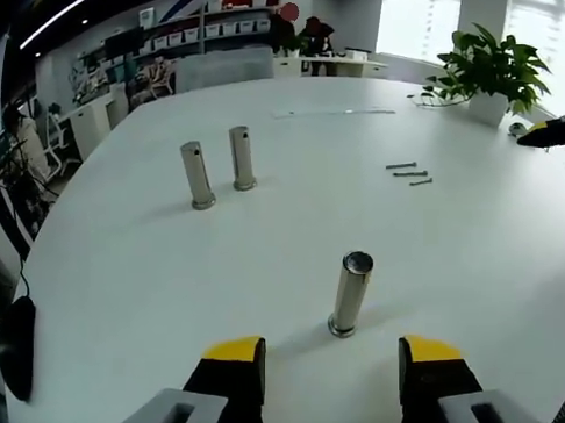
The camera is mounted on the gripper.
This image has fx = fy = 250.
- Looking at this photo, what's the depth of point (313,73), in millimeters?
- 3838 millimeters
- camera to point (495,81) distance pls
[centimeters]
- 45.3 centimeters
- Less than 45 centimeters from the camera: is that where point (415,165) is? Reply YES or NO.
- YES
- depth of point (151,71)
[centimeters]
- 342.9 centimeters
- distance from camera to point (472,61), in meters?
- 0.512 meters
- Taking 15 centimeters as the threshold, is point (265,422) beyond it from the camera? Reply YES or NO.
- NO
